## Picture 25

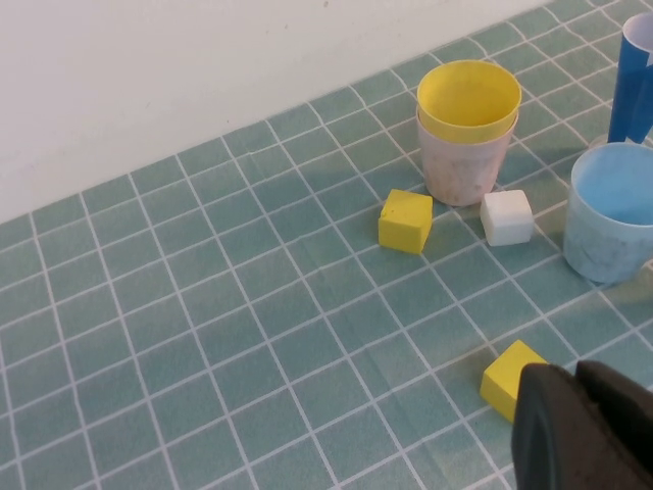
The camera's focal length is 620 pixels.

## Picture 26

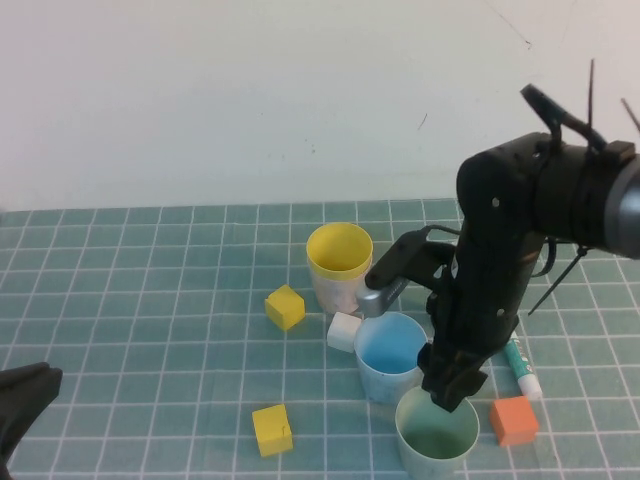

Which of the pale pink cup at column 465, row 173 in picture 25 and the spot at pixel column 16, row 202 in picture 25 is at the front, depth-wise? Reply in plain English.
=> Closer: the pale pink cup at column 465, row 173 in picture 25
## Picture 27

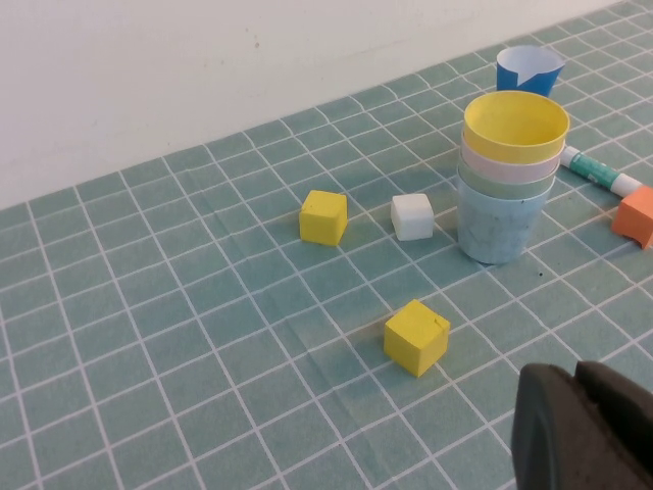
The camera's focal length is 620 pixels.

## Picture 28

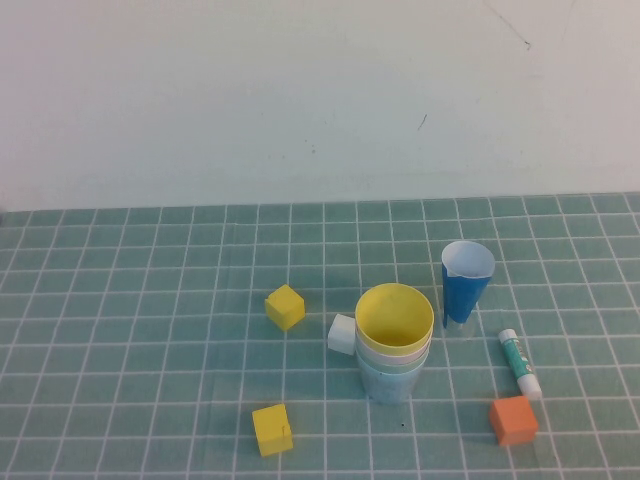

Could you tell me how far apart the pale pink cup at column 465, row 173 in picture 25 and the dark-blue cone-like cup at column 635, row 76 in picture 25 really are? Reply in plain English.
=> Close to 142 mm.
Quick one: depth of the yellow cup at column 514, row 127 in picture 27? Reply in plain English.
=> It's roughly 507 mm from the lens.
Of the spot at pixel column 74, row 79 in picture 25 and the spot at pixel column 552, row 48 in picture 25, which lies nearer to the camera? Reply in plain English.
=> It looks like the spot at pixel column 74, row 79 in picture 25 is nearer.
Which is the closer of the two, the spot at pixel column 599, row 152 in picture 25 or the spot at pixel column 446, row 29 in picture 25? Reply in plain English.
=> Pretty sure it's the spot at pixel column 599, row 152 in picture 25.
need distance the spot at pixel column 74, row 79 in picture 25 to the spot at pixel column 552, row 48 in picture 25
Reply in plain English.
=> Around 480 mm, point to point.
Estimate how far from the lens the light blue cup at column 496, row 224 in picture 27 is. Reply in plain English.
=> Estimated at 508 mm.
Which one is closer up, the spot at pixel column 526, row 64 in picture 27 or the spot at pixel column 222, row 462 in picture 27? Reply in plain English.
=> It's the spot at pixel column 222, row 462 in picture 27.
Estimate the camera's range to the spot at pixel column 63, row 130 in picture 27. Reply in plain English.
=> 637 mm from the camera.
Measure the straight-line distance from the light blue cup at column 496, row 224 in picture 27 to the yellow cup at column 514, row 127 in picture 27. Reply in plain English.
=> It comes to 79 mm.
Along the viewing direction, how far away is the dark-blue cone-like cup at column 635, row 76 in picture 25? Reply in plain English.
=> The dark-blue cone-like cup at column 635, row 76 in picture 25 sits about 472 mm away.
